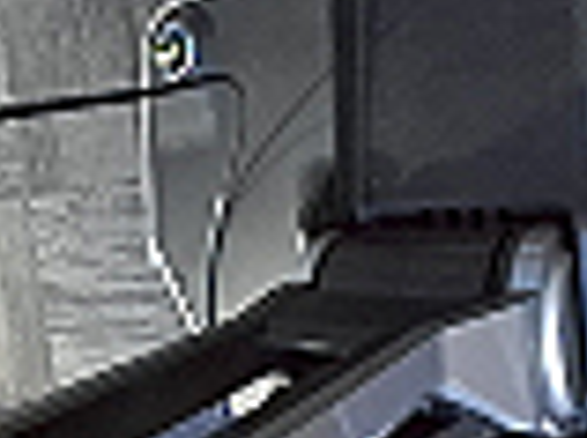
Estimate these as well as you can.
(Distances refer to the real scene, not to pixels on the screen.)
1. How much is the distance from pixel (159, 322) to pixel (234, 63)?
62.8 cm
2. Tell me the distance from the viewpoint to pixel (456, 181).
51.6 cm
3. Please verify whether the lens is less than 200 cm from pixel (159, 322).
yes
